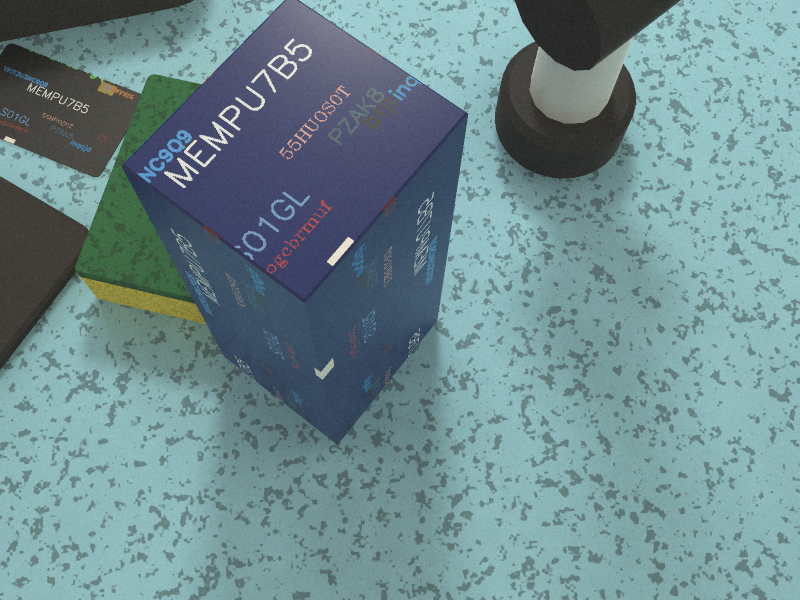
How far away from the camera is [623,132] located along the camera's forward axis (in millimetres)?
490

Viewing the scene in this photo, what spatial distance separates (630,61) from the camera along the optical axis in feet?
1.771

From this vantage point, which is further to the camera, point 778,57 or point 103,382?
point 778,57

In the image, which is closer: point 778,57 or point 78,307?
point 78,307

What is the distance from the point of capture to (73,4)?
20.70 inches

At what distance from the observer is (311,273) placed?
11.06 inches

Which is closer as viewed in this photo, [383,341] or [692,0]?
[383,341]

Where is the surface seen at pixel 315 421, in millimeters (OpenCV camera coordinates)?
(-39, 56, 449)

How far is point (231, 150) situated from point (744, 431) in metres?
0.298

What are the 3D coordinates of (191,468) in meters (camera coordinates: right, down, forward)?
(-0.098, 0.079, 0.459)

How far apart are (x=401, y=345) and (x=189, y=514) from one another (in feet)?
0.413

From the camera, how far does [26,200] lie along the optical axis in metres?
0.497

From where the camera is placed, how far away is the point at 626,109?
0.489 m

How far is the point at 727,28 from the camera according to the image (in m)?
0.548

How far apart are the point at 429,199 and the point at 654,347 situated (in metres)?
0.204

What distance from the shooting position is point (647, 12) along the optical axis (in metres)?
0.402

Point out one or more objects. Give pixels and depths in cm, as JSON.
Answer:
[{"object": "box", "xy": [308, 211], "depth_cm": 28.8}]

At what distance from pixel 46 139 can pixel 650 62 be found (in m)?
0.330
